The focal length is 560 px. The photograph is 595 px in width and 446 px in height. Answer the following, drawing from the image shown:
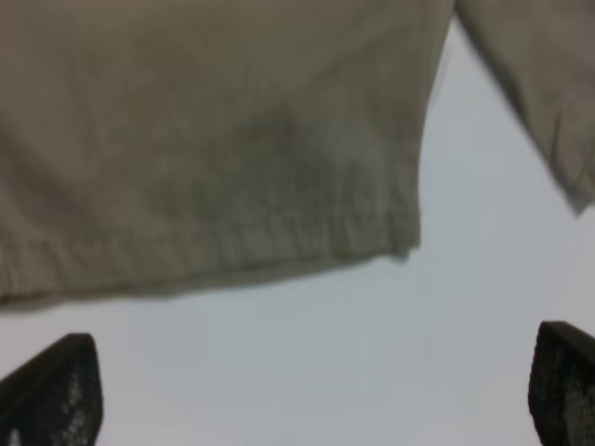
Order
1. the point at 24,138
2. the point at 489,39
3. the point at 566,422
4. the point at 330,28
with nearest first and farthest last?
1. the point at 566,422
2. the point at 24,138
3. the point at 330,28
4. the point at 489,39

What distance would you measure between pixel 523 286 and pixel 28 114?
0.30 m

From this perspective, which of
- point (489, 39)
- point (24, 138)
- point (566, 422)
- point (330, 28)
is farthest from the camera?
point (489, 39)

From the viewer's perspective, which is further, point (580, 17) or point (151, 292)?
point (580, 17)

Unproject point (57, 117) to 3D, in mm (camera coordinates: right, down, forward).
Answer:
(-102, -45, 242)

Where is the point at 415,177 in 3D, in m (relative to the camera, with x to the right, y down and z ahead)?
(0.066, -0.026, 0.323)

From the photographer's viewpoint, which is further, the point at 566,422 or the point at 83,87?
the point at 83,87

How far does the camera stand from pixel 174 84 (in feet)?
0.85

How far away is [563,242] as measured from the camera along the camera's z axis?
1.247 ft

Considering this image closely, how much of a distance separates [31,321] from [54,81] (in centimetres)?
10.3

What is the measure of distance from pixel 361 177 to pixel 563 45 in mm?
168

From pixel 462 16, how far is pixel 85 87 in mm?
210

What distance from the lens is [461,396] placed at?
356 mm

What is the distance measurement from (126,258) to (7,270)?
48 mm

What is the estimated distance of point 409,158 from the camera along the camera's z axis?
0.32 metres

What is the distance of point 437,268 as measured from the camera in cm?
33.8

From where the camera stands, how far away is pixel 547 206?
0.37 metres

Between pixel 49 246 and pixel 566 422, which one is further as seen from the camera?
pixel 49 246

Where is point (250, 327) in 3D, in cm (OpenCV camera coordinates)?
(-2.5, 5.3, 29.0)

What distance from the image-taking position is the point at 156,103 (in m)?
0.26

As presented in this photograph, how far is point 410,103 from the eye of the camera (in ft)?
1.03

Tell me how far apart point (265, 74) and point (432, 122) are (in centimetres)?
10.6

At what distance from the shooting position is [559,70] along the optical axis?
0.36 m
